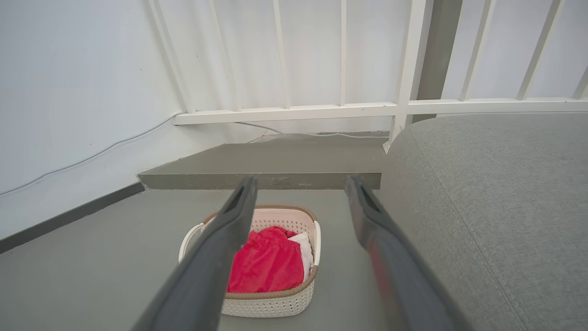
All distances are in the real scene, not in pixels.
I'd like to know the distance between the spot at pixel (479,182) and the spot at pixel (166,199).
94.5 cm.
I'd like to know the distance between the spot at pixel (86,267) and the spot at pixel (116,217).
20.9 cm.
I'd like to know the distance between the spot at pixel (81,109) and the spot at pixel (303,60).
81.6 cm.
